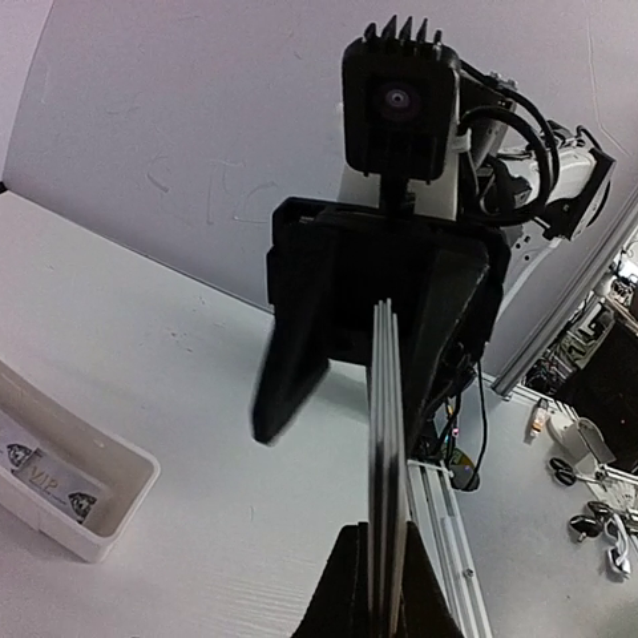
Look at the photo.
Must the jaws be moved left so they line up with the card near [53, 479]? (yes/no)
Yes.
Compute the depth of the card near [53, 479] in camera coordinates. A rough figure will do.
About 294 mm.
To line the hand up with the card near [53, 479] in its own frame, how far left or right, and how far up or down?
Left: 269 mm, then down: 164 mm.
